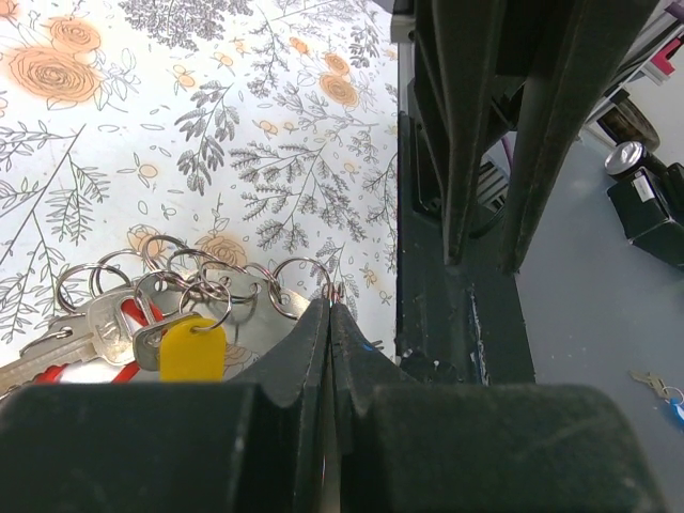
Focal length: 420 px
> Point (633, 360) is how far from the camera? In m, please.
0.393 m
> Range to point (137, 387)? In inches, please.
1.3 in
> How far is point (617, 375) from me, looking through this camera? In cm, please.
36.5 cm
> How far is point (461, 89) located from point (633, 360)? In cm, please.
40.3 cm
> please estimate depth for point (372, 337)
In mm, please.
250 mm
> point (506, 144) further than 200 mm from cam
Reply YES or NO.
YES
